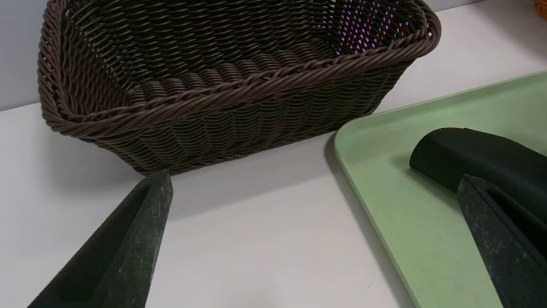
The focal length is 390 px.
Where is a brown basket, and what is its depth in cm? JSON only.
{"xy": [203, 69], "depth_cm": 42.6}
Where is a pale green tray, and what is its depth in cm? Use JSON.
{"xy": [516, 108], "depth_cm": 37.0}
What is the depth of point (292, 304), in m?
0.268
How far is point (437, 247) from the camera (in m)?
0.285
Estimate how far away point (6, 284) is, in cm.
29.0
